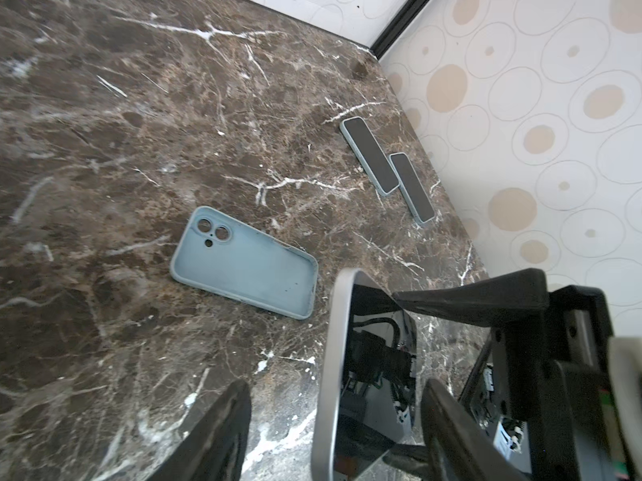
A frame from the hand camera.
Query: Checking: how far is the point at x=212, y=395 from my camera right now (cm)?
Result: 23.3 cm.
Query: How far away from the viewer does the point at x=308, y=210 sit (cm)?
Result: 37.3 cm.
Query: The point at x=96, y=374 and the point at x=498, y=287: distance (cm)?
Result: 26.7 cm.
